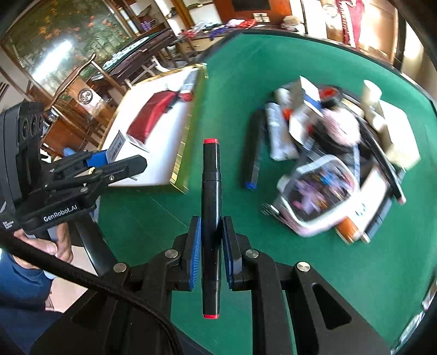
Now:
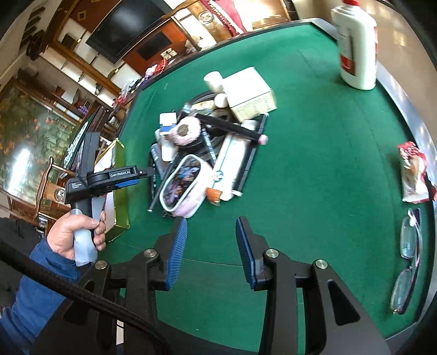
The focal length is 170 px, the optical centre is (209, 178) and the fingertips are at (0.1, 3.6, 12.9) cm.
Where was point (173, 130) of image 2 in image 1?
[331, 115]
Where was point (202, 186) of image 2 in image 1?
[344, 212]
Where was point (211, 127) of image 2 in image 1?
[365, 144]
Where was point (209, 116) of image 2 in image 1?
[367, 130]
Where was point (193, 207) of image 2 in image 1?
[321, 228]
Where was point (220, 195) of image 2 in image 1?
[354, 232]
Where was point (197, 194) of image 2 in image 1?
[335, 218]
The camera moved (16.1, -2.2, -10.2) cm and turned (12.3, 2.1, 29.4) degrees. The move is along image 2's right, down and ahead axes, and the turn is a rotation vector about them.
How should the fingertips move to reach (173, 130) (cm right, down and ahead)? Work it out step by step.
In image 1: (331, 115)
Lens distortion: too large to triangulate
Depth ~ 28.4 cm
Right of the camera ~ -6.5 cm
Down from the camera ~ -8.5 cm
Offset = (right, down, depth) - fingertips = (-6.5, -8.5, 28.4) - (0.1, 3.6, 12.9) = (-6.6, -12.1, 15.5) cm
Would the fingertips close on that exact spot? no
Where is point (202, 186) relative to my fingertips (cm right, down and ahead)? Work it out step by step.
In image 1: (344, 212)
Lens distortion: too large to triangulate
Depth ~ 24.4 cm
Right of the camera = (x - centre x) * depth / focal length = (202 - 209) * 24.4 / 170 = -1.0 cm
Down from the camera = (y - centre y) * depth / focal length = (186 - 178) * 24.4 / 170 = 1.1 cm
Offset = (right, down, depth) - fingertips = (-1.0, 1.1, 24.4) - (0.1, 3.6, 12.9) = (-1.1, -2.5, 11.5) cm
Would the fingertips close on that exact spot? no
